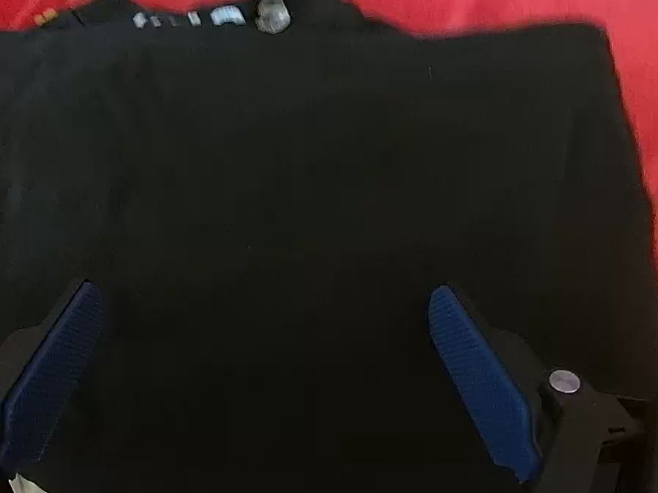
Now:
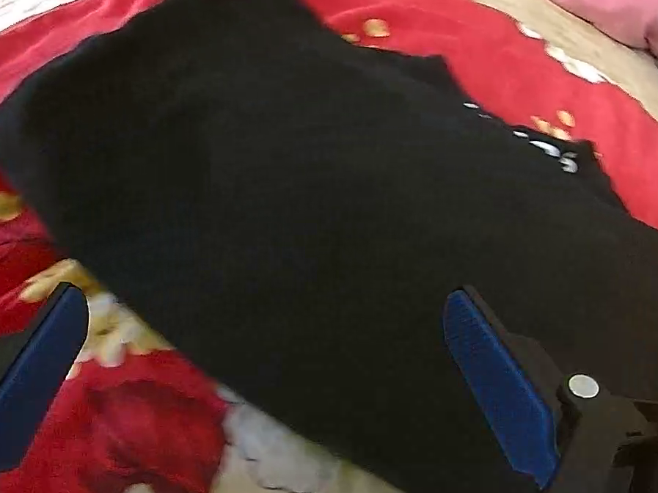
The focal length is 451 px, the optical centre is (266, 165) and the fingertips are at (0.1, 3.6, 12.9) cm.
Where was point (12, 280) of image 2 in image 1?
out of view
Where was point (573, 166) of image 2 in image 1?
[285, 16]
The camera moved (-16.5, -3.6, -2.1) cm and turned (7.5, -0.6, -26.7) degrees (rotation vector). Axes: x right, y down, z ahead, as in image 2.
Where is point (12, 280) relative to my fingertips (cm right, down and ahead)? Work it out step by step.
In image 1: out of view, so can't triangulate
Depth ~ 15.6 cm
Right of the camera ~ -10.2 cm
Down from the camera ~ 4.6 cm
From the fingertips = (right, down, depth) - fingertips = (-10.2, 4.6, 15.6) - (0.1, 3.6, 12.9) = (-10.3, 1.0, 2.7) cm
Is that point where the fingertips would close? no
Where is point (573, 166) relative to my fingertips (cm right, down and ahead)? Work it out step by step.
In image 1: (285, 16)
Lens distortion: too large to triangulate
Depth ~ 24.9 cm
Right of the camera ~ 20.4 cm
Down from the camera ~ 0.0 cm
From the fingertips = (right, down, depth) - fingertips = (20.4, 0.0, 24.9) - (0.1, 3.6, 12.9) = (20.3, -3.6, 12.0) cm
Is that point where the fingertips would close? no
